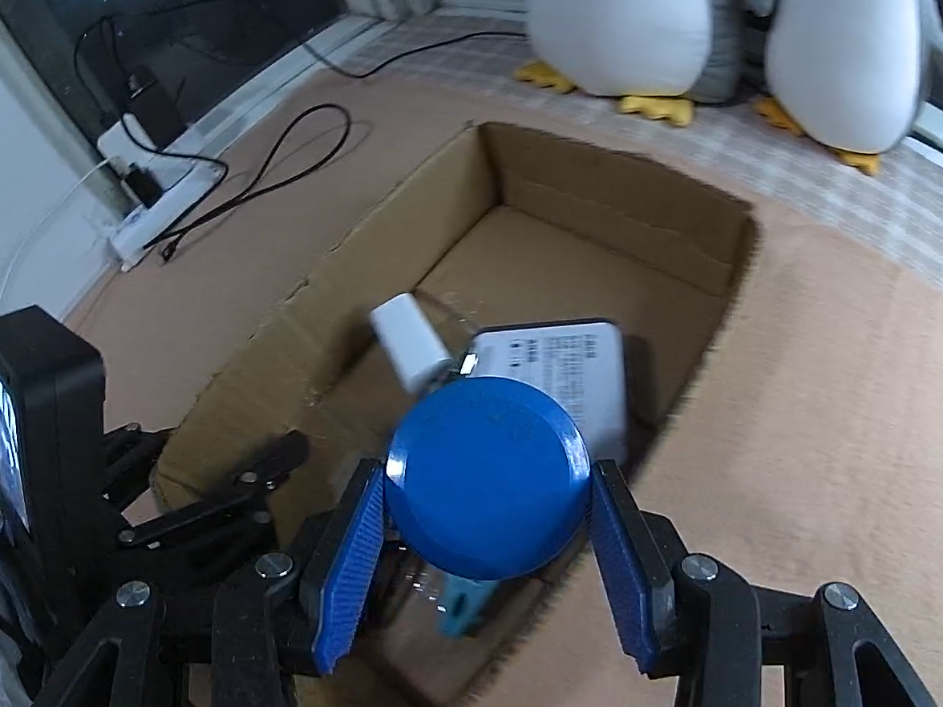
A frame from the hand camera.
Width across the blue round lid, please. 4.8cm
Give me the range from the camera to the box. 28.9cm
